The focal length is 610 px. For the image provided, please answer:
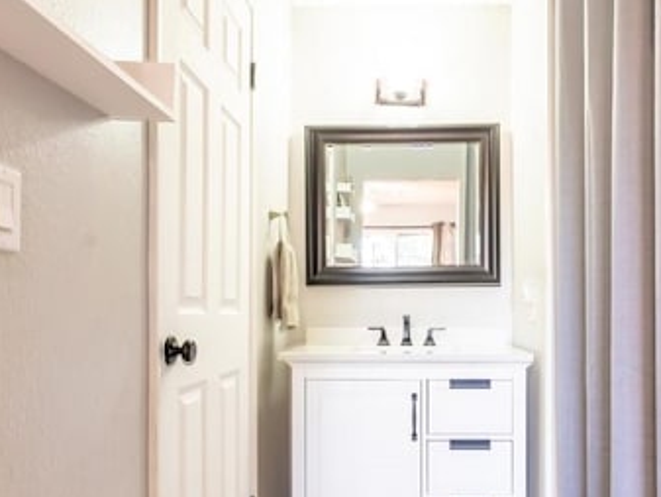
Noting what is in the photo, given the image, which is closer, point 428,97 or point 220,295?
point 220,295

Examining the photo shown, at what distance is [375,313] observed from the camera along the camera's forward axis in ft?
8.87

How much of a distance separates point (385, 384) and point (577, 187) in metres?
0.94

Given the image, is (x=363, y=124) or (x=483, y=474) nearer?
(x=483, y=474)

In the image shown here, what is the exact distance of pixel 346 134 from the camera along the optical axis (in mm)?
2786

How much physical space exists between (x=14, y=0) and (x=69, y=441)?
2.15ft

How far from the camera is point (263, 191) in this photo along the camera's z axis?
2.35m

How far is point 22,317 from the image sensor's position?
92 centimetres

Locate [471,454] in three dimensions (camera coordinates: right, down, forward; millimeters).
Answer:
(497, 726, 2034)

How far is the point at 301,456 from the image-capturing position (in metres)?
2.12

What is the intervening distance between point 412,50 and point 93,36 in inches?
75.9

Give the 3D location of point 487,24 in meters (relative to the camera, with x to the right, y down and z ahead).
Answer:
(0.72, -1.00, 2.79)

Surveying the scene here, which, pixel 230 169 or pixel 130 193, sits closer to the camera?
pixel 130 193

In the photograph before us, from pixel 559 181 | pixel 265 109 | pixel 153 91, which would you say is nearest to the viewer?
pixel 153 91

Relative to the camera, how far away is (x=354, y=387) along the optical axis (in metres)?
2.12

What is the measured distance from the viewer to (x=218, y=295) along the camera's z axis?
178cm

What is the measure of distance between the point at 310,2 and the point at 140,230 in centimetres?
191

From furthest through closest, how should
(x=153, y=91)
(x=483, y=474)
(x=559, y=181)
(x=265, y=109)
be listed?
(x=265, y=109) > (x=483, y=474) > (x=559, y=181) > (x=153, y=91)

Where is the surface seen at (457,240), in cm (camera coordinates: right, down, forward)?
(57, -3, 266)

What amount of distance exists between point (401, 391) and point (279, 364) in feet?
2.08

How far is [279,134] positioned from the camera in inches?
104

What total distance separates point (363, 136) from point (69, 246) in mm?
1870

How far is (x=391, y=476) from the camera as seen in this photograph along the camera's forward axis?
2.06m
